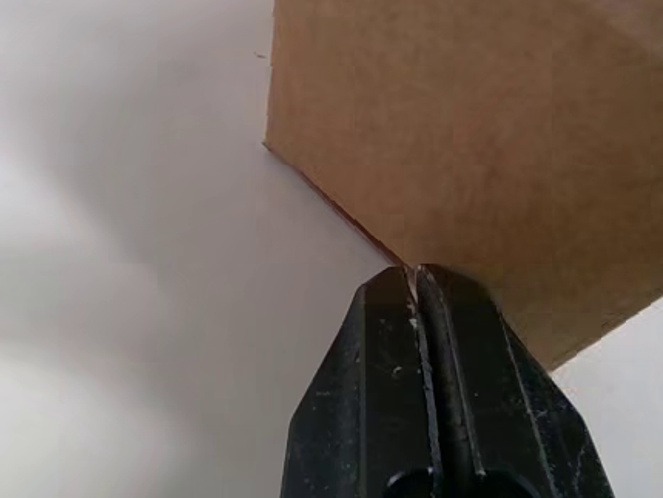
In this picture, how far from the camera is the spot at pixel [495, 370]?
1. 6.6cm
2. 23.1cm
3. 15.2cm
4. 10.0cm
1
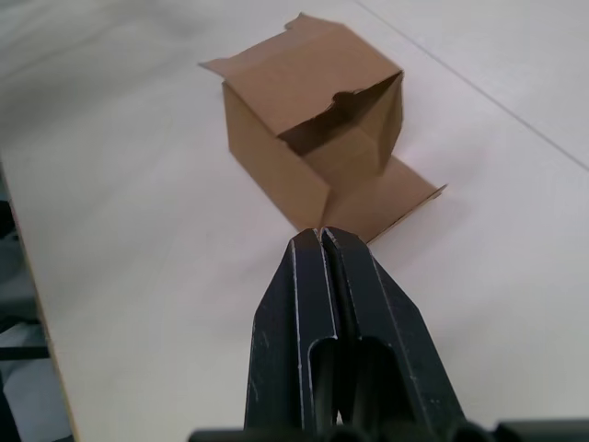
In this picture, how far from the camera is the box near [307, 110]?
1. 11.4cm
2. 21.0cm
2
